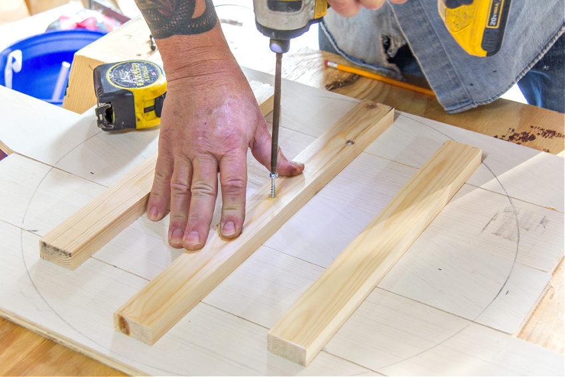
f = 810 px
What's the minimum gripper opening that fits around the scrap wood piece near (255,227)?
3.4cm

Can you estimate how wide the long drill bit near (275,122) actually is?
0.6cm

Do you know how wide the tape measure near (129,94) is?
8.5cm

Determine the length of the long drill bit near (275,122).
14.0cm

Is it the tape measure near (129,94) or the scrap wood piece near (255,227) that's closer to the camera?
The scrap wood piece

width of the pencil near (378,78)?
0.7cm

